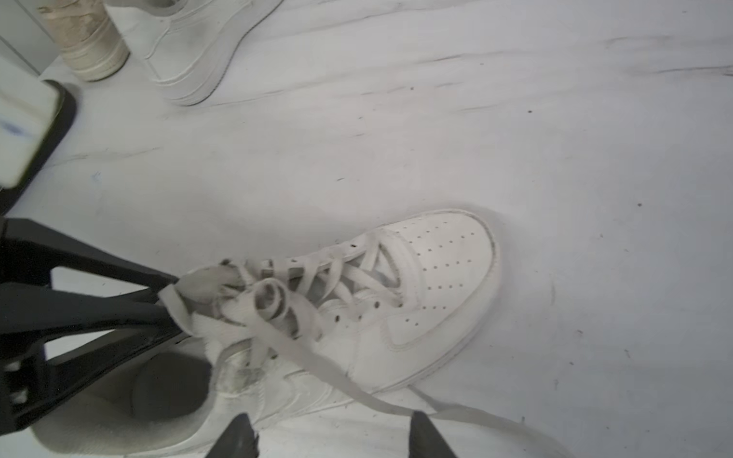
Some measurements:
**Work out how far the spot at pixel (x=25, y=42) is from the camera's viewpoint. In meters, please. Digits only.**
0.444

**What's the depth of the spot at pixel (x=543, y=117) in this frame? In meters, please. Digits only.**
0.326

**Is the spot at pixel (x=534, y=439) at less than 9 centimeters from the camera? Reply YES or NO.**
NO

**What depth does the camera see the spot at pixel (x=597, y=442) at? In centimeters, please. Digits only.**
21.2

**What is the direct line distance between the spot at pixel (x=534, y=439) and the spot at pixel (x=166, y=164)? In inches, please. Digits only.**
16.0

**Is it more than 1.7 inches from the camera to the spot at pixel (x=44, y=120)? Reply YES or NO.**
YES

